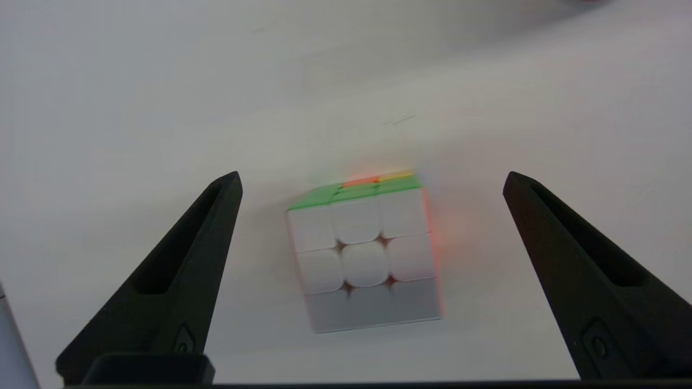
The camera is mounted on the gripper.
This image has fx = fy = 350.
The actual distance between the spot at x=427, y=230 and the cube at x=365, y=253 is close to 3 centimeters.
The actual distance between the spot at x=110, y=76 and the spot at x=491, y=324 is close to 26 centimeters.
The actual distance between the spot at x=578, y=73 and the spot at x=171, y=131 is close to 22 centimeters.
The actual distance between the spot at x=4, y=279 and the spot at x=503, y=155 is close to 32 centimeters.
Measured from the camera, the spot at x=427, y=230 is 14 centimeters away.
